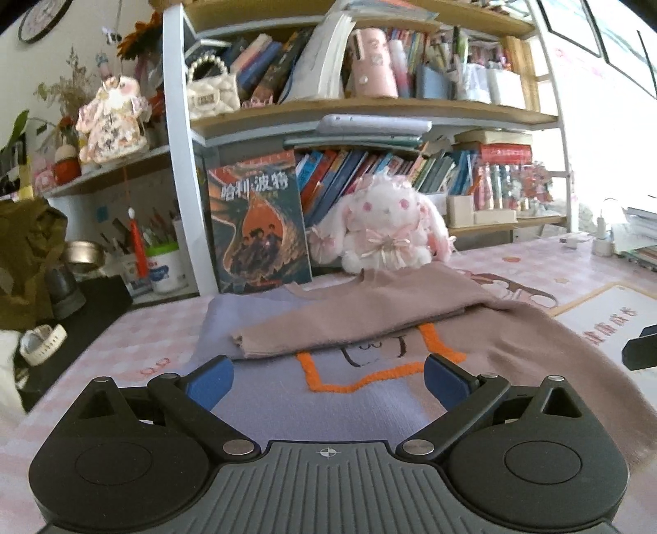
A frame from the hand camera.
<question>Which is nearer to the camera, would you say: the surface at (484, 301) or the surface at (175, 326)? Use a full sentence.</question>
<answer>Of the surface at (484, 301) and the surface at (175, 326), nearest the camera position is the surface at (484, 301).</answer>
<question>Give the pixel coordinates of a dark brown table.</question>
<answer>This photo doesn't show any dark brown table.</answer>
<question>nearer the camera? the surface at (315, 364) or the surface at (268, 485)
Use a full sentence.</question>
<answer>Between the surface at (268, 485) and the surface at (315, 364), the nearer to the camera turns out to be the surface at (268, 485).</answer>
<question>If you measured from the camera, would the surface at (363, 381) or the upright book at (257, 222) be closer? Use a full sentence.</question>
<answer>Between the surface at (363, 381) and the upright book at (257, 222), the one that comes first in depth is the surface at (363, 381).</answer>
